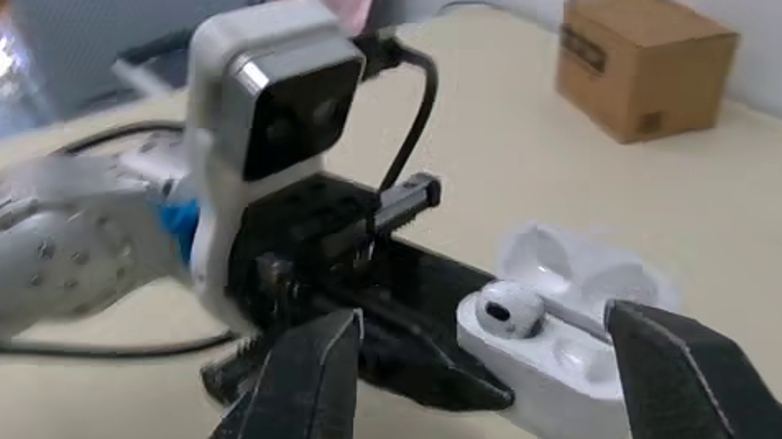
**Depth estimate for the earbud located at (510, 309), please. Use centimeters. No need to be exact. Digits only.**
16

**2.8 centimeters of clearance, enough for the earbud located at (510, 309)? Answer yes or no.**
yes

